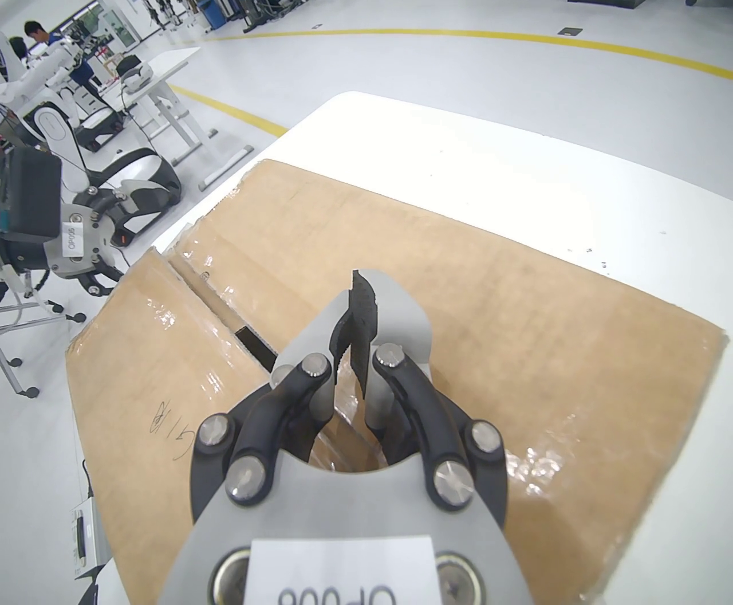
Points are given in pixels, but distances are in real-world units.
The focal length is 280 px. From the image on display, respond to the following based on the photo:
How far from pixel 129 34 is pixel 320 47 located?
15.259ft

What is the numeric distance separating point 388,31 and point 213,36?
3.981 metres

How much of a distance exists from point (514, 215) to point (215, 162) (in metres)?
2.276

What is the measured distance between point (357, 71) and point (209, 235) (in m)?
2.514

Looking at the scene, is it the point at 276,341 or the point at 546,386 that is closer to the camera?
the point at 546,386

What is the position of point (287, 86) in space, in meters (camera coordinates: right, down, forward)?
(-0.576, -1.825, 2.330)

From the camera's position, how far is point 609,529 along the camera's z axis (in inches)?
2.98

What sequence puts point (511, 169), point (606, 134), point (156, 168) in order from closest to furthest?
point (511, 169)
point (606, 134)
point (156, 168)

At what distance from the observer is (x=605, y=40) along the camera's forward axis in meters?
1.365

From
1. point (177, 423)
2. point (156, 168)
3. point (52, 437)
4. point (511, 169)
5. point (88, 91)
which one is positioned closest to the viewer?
point (177, 423)

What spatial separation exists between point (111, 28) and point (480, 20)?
243.06 inches

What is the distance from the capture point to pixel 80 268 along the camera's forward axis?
0.270 m

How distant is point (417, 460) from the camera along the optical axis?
0.064 meters

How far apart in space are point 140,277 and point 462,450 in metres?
0.255

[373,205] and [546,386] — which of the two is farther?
[373,205]

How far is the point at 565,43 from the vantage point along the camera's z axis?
1.456 meters

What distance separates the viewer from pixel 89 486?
1.021 m

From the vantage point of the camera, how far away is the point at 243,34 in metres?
3.888

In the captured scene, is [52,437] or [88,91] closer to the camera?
[52,437]

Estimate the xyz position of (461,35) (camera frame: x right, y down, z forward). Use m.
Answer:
(0.802, -1.912, 1.868)

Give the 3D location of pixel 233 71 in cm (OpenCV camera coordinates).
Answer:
(-137.9, -259.2, 304.1)

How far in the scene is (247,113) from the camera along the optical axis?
230.5 centimetres

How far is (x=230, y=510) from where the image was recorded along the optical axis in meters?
0.054
